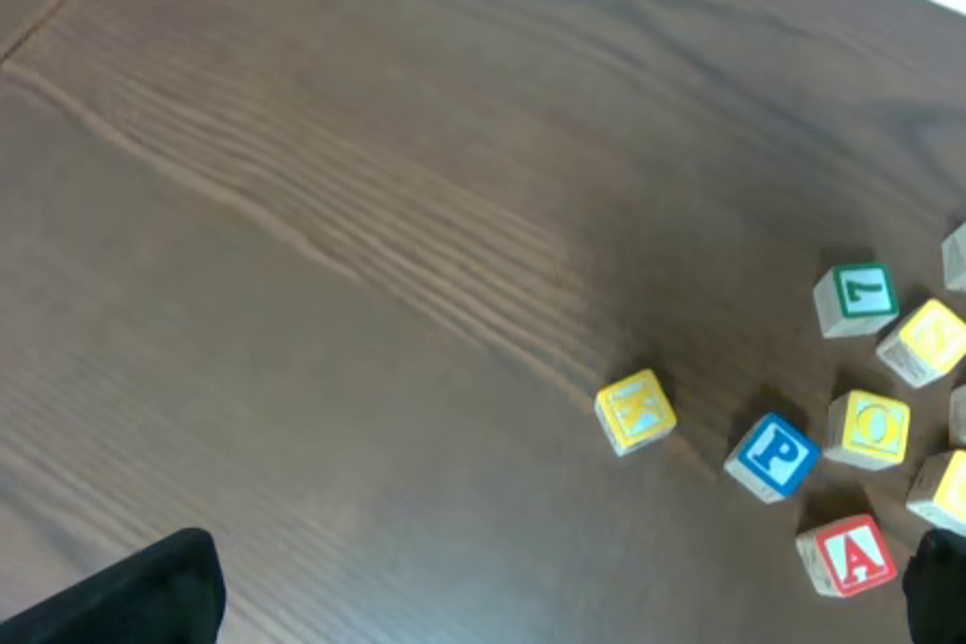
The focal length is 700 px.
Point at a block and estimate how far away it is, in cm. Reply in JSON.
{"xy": [932, 338], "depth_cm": 35.0}
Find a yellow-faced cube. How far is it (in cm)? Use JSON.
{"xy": [636, 417], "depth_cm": 33.8}
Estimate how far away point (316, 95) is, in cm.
43.7
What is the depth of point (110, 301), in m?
0.393
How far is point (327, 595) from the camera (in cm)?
34.2
